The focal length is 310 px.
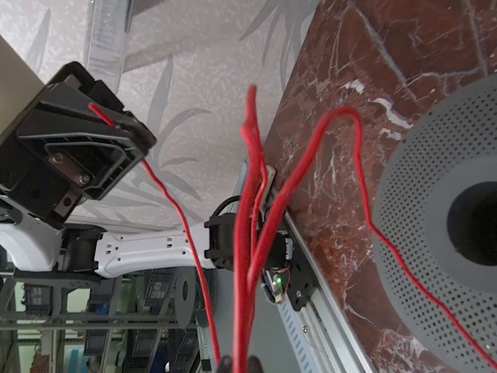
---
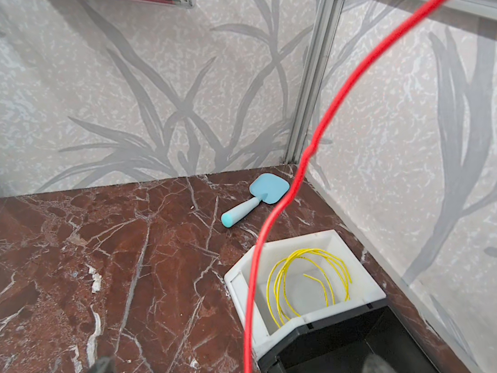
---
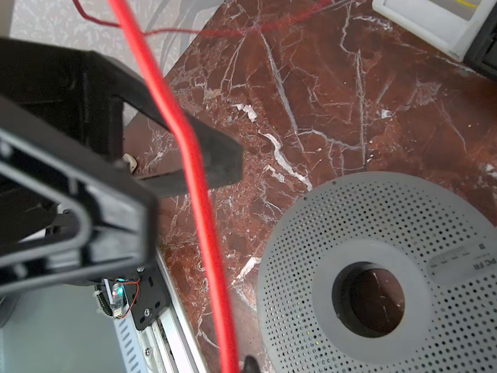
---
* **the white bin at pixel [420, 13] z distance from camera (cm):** 32
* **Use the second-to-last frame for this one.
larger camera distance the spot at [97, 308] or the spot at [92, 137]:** spot at [92, 137]
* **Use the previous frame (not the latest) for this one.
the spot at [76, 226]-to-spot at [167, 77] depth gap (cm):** 9
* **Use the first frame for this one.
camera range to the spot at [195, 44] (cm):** 65
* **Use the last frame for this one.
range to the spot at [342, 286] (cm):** 28
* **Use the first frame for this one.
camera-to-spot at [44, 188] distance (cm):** 20
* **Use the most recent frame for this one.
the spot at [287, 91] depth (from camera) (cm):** 43
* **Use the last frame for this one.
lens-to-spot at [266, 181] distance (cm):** 41
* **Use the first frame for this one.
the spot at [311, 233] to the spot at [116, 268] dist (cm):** 32
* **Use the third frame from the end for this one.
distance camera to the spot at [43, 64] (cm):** 60
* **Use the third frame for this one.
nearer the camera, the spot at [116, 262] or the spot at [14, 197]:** spot at [116, 262]
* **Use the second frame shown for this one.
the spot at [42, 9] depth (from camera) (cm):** 48
